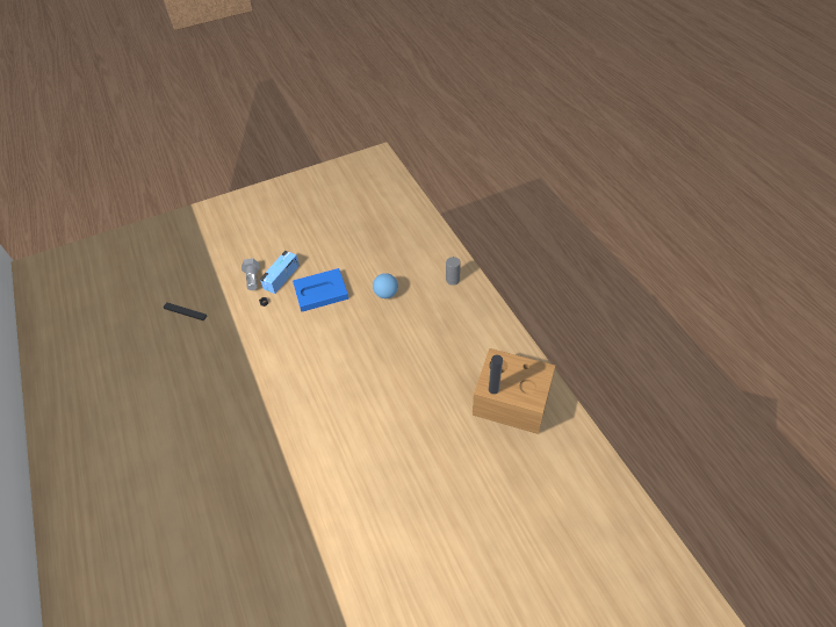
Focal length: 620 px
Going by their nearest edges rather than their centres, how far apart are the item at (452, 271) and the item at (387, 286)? around 0.079m
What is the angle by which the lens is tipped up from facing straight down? around 38 deg
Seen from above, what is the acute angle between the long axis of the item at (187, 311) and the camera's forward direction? around 67 deg
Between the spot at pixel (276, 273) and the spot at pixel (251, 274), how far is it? around 0.045m
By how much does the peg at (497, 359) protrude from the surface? around 0.070m
